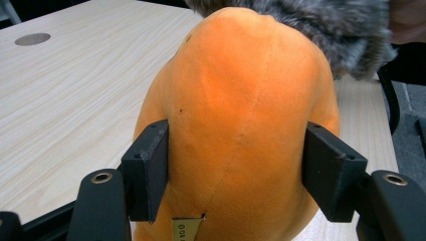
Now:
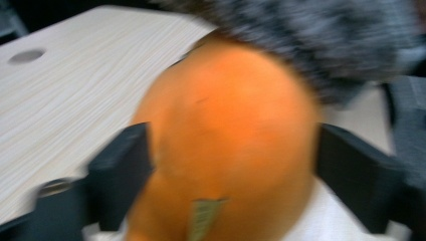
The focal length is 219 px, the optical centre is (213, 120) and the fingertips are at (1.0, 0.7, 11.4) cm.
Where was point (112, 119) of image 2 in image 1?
[122, 103]
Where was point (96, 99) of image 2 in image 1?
[106, 83]
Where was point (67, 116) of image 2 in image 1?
[78, 98]
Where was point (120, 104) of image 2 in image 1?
[129, 89]
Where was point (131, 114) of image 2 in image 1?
[140, 101]
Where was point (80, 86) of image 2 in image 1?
[90, 70]
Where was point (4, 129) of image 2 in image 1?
[14, 106]
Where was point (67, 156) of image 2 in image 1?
[79, 135]
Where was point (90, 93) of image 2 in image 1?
[100, 77]
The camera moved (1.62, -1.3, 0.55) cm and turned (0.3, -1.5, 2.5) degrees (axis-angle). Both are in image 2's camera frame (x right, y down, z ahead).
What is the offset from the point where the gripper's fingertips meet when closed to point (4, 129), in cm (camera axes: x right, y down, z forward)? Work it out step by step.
Same point in image 1: (14, 106)
Lens distortion: small
Corrected for the turn = (14, 106) rotated by (-0.3, 1.5, -2.5) degrees = (24, 116)
Shift in x = 24 - 4 = 20 px
Pixels from centre = 24 - 213 = -189 px
Depth = (focal length · move right - pixels from centre · move ahead) / shift = (219 · 1.62 - (-189) · 0.55) / 20 = (354.78 - (-103.95)) / 20 = 458.73 / 20 = 22.9 cm
Right of the camera ≈ -22.0 cm
Down from the camera ≈ 0.9 cm
Offset = (right, down, depth) - fingertips = (-22.0, 0.9, 22.9) - (1.0, 0.7, 11.4) = (-23.0, 0.2, 11.5) cm
Between the fingers? no
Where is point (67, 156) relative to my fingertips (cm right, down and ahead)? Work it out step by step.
Same point in image 1: (79, 135)
Lens distortion: small
Corrected for the turn = (79, 135) rotated by (-0.3, 1.5, -2.5) degrees = (87, 142)
Shift in x = 87 - 67 = 20 px
Pixels from centre = 87 - 213 = -126 px
Depth = (focal length · move right - pixels from centre · move ahead) / shift = (219 · 1.62 - (-126) · 0.55) / 20 = (354.78 - (-69.3)) / 20 = 424.08 / 20 = 21.2 cm
Right of the camera = (x - centre x) · depth / focal length = (67 - 213) · 21.2 / 219 = -14.1 cm
Down from the camera = (y - centre y) · depth / focal length = (156 - 120) · 21.2 / 219 = 3.5 cm
Offset = (right, down, depth) - fingertips = (-14.1, 3.5, 21.2) - (1.0, 0.7, 11.4) = (-15.1, 2.8, 9.8) cm
Between the fingers? no
